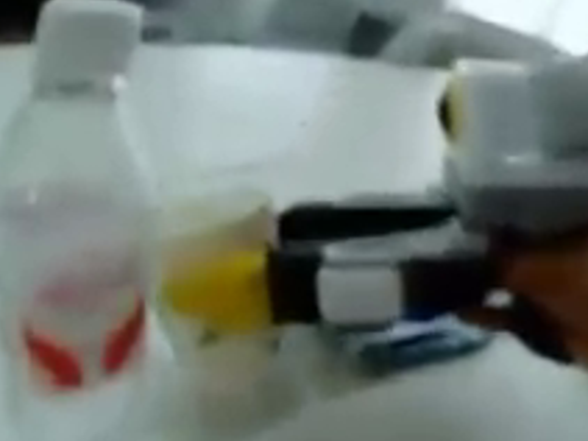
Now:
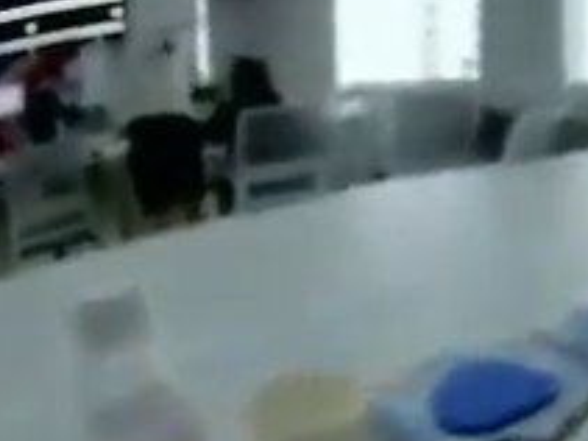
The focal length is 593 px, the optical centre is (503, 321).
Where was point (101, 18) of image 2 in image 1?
out of view
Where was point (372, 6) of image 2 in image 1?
out of view
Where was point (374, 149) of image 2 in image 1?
[239, 21]
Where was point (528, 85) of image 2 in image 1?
out of view
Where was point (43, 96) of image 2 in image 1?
out of view
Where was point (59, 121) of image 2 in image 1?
out of view
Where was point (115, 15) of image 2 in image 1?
out of view
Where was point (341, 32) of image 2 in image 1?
out of view
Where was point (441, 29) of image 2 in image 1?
out of view
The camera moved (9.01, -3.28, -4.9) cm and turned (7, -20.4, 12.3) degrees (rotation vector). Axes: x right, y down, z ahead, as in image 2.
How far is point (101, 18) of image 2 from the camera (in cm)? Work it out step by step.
Match in image 1: out of view, so can't triangulate
Depth ~ 421.5 cm
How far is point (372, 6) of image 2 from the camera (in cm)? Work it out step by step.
Match in image 1: out of view, so can't triangulate
Depth ~ 394.9 cm
